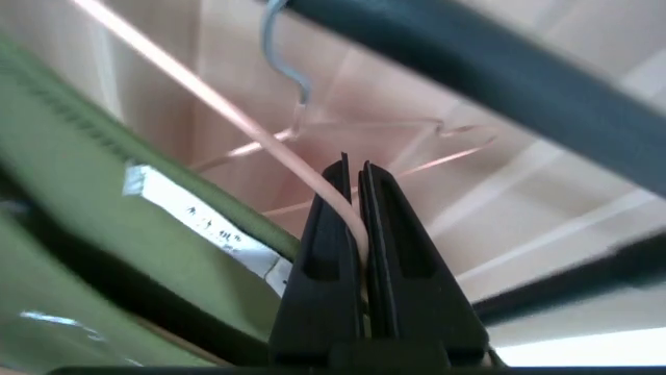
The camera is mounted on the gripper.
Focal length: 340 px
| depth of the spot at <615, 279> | 17.8 centimetres |
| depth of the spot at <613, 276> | 17.8 centimetres |
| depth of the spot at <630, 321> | 70.7 centimetres |
